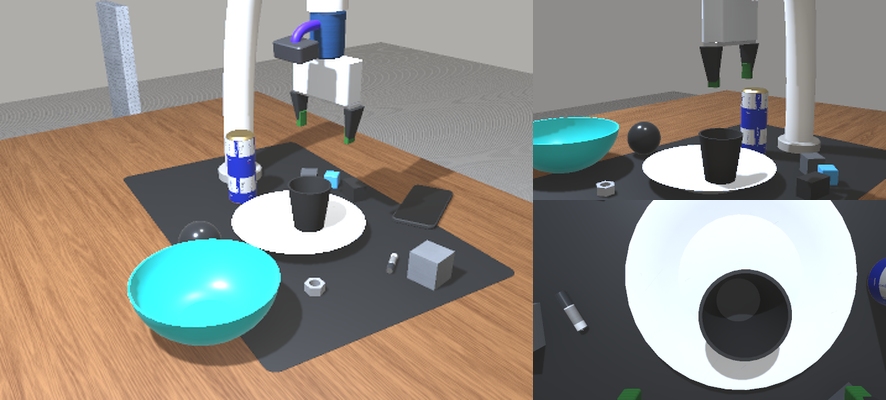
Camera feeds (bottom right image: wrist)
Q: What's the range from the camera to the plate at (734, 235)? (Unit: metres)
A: 0.288 m
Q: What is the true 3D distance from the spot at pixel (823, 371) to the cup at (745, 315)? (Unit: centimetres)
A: 11.0 cm
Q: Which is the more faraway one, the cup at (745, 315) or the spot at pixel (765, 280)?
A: the cup at (745, 315)
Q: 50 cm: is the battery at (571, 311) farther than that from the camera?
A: no
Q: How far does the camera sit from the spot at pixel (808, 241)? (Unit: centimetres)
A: 28.2 cm
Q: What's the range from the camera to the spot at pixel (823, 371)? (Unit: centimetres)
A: 31.4 cm
